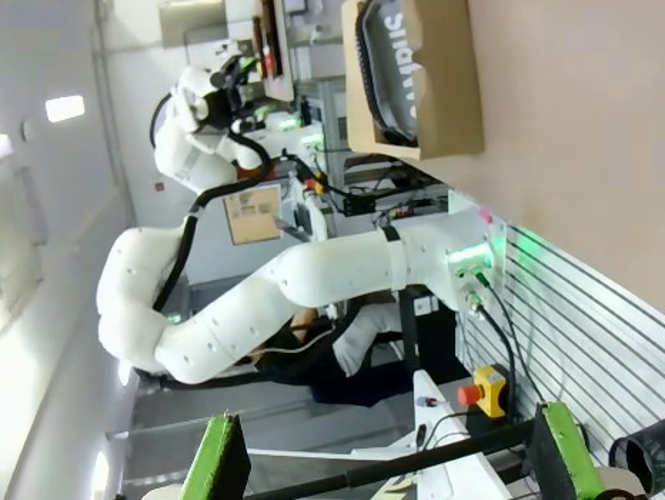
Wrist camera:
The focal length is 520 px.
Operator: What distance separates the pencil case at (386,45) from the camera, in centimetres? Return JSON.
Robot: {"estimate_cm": 66.7}
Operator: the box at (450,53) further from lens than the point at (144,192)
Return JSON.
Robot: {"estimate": false}
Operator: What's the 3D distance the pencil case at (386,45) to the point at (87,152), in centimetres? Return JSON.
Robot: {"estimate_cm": 459.7}
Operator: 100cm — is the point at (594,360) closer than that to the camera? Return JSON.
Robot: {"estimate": true}
